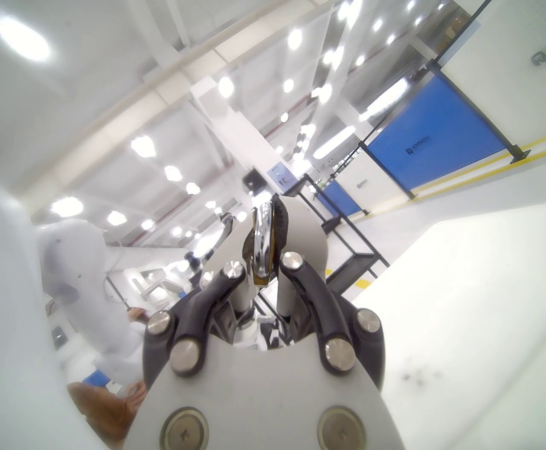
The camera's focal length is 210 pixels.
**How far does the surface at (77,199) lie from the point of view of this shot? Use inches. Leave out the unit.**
114.2

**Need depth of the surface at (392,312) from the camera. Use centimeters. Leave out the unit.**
43.2

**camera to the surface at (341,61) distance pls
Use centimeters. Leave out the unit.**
384.7

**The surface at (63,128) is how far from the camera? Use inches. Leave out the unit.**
90.7

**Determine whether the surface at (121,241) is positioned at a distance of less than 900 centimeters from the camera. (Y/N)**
Y

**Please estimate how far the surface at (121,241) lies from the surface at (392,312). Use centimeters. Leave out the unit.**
524.5

